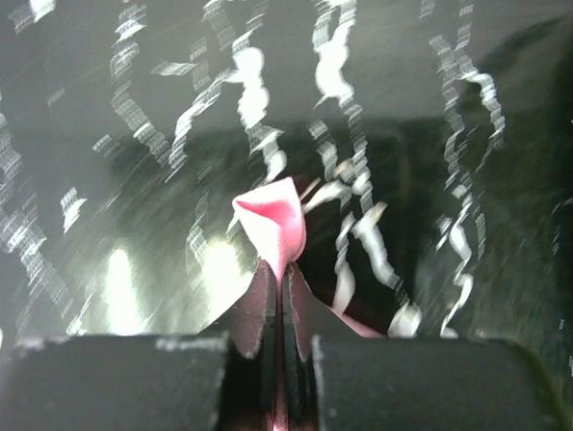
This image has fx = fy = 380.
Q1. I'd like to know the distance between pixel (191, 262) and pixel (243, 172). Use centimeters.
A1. 4.8

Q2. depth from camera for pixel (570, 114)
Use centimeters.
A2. 13.4

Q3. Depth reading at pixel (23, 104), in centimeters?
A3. 17.6

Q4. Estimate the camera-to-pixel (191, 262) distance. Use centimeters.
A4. 17.0

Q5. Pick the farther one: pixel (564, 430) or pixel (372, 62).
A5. pixel (372, 62)

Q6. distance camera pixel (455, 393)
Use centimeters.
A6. 3.1

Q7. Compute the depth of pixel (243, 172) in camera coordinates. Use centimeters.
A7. 16.0

